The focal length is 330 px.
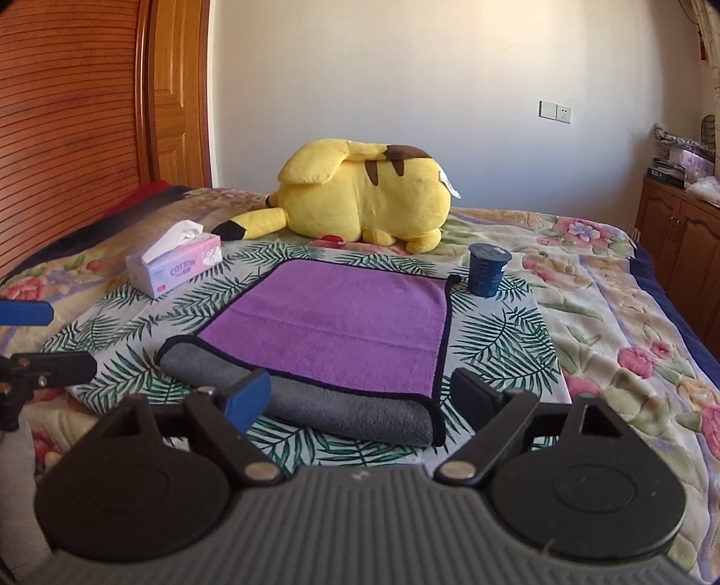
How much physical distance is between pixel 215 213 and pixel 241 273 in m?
0.422

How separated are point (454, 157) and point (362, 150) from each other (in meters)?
1.033

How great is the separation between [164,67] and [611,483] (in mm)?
2009

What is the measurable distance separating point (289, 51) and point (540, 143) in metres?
1.394

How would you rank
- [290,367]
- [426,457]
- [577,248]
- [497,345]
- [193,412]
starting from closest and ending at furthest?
[193,412], [426,457], [290,367], [497,345], [577,248]

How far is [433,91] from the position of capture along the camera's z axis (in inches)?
54.28

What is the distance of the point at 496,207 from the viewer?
157.2cm

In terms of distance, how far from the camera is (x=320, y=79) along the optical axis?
147.1cm

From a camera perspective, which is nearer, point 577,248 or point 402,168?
point 402,168

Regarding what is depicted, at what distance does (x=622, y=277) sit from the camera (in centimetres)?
61.8

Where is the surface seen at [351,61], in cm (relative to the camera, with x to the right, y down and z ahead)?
(-4.8, -118.2, 139.0)

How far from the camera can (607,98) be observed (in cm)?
110.4

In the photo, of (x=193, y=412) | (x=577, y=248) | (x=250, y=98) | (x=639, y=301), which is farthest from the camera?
(x=250, y=98)

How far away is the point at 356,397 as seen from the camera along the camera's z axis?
0.967ft

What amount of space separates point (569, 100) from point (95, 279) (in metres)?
1.934

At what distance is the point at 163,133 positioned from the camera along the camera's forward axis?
4.509 feet

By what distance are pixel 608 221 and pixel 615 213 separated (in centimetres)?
6.2

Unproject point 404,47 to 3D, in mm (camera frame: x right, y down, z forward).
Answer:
(213, -1212, 1293)

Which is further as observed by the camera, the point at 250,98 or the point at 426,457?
the point at 250,98

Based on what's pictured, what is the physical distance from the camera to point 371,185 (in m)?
0.677

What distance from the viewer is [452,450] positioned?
25.6 centimetres

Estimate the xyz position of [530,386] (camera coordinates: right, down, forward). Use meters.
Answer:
(0.185, 0.100, 0.322)

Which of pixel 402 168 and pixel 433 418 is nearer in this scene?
pixel 433 418
